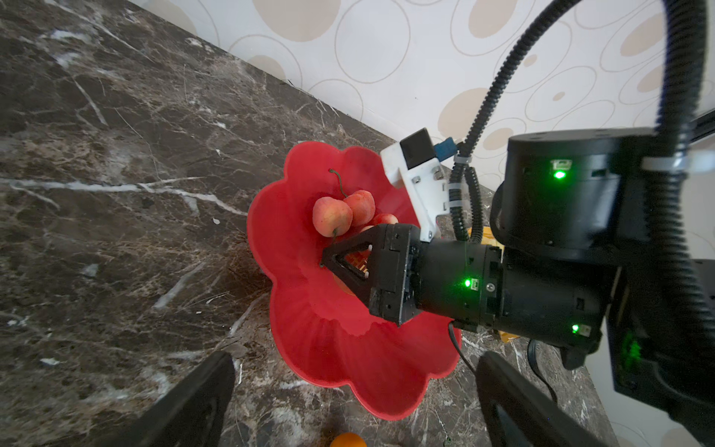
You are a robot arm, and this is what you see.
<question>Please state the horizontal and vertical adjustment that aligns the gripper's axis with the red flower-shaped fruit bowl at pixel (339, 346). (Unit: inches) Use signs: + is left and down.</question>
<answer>[0.5, 4.1]</answer>
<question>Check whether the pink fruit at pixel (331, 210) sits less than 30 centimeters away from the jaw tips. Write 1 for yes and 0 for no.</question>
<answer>1</answer>
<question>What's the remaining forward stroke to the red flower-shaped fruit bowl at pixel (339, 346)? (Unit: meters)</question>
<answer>0.090</answer>
